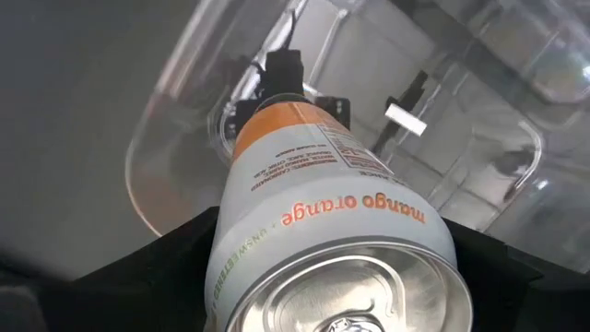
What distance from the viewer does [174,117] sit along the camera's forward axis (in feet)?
0.690

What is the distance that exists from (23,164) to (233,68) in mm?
166

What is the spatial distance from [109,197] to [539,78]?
33.5 cm

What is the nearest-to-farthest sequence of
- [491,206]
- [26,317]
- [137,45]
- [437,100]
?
[26,317], [137,45], [437,100], [491,206]

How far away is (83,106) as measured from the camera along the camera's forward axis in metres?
0.204

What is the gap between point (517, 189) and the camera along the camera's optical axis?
9.68 inches

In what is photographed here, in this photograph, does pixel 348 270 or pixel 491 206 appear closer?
pixel 348 270

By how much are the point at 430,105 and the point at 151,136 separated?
20.4 cm

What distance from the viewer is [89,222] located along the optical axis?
22.7 centimetres

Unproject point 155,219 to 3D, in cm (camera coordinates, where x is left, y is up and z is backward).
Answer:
(11.0, -3.8, -23.0)

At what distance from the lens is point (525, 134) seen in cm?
23.2

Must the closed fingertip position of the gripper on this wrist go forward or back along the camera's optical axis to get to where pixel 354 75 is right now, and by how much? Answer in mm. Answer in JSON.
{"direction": "forward", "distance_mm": 101}

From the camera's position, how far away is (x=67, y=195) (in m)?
0.220

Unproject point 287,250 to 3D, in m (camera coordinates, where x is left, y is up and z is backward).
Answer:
(0.002, -0.017, -0.062)

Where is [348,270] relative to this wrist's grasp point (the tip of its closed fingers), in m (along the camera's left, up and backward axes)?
(-0.002, -0.005, 0.040)

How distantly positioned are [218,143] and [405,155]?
142 millimetres

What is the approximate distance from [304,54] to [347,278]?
17.0 centimetres

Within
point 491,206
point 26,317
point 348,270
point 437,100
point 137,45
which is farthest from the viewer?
point 491,206

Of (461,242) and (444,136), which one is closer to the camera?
(461,242)

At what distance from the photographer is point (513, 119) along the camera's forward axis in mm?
228

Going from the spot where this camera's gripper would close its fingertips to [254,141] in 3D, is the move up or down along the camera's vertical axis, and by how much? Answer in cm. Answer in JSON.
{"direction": "up", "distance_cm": 2.9}

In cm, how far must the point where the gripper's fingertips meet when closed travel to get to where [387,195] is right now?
4.3

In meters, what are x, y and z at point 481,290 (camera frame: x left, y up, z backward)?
(-0.045, -0.029, -0.072)

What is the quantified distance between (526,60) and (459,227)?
20.3cm

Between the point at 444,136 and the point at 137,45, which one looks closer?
the point at 137,45

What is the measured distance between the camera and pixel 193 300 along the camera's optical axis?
0.073 m

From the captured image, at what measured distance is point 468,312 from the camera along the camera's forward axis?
2.92 inches
